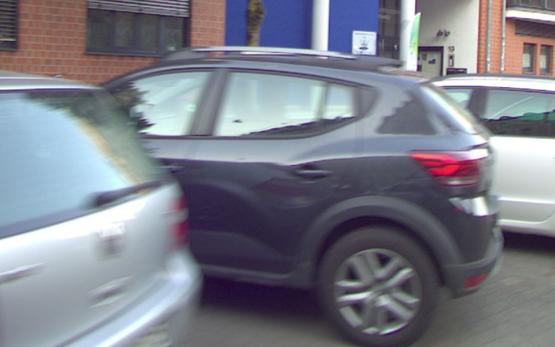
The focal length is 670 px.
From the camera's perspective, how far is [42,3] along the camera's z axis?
11403mm

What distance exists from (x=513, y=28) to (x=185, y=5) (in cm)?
1318

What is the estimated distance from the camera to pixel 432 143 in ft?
11.9

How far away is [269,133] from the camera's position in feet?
12.8

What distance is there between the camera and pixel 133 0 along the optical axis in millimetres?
12700

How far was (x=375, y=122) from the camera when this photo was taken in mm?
3781

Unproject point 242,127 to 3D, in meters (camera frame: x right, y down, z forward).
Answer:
(-0.21, -0.27, 4.07)

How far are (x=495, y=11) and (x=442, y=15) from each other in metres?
1.69

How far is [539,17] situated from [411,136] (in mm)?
21597

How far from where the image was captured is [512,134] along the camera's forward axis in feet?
21.8

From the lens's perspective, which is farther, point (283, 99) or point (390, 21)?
point (390, 21)

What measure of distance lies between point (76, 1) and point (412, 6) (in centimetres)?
1034

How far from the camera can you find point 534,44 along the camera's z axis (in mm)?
23714

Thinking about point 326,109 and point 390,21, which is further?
point 390,21

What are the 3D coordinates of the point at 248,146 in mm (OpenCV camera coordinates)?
(-169, -149, 3850)

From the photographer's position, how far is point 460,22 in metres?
21.7

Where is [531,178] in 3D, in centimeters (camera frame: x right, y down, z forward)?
(211, 3, 573)

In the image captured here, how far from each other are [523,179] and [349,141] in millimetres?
2605

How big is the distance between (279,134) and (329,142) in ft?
0.94

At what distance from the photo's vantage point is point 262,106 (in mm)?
4138
